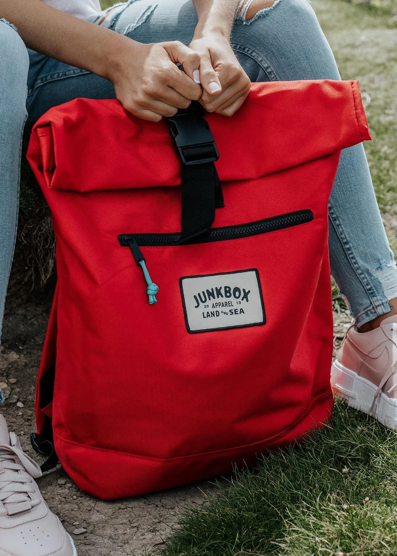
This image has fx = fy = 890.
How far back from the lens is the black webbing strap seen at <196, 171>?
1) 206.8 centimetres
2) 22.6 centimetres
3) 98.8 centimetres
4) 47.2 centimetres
3
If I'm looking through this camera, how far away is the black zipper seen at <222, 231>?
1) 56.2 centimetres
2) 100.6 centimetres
2
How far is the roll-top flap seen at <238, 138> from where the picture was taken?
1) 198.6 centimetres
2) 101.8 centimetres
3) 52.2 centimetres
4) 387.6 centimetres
2
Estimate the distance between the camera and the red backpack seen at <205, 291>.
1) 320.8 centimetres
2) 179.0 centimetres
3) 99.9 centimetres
3
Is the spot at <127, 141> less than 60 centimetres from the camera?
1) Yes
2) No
2
